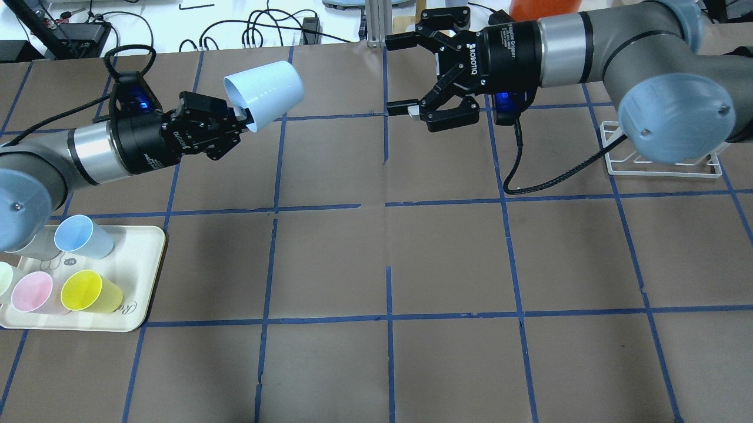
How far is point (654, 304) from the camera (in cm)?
77.1
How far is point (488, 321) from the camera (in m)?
0.770
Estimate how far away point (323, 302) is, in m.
0.803
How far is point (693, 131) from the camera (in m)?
0.344
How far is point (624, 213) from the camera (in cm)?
84.5
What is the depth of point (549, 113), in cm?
95.2
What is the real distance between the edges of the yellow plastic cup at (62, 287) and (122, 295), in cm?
10.0
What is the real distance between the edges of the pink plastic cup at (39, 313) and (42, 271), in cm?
8.0
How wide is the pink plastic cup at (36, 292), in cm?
9.7
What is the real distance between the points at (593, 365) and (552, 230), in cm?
26.2
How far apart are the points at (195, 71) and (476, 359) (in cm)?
97.2
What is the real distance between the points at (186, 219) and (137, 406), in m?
0.370
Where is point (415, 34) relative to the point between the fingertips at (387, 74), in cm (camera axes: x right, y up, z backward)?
3.4, 4.9, 0.1
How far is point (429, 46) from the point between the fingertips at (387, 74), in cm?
6.4
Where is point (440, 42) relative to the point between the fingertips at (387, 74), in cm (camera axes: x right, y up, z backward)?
6.2, 3.0, 2.1
